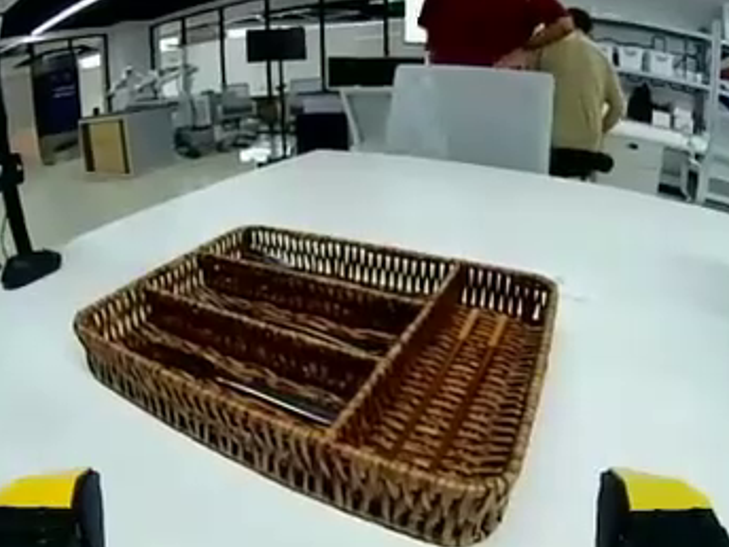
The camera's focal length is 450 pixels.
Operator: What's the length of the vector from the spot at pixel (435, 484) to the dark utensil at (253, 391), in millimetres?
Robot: 171 mm
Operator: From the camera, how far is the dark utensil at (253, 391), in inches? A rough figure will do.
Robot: 13 in
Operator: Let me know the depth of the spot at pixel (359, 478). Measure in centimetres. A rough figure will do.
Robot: 22 cm
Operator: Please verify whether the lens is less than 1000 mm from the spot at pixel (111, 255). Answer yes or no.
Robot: yes
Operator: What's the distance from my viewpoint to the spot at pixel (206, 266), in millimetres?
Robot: 456 mm
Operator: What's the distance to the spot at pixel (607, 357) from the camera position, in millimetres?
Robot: 374 mm
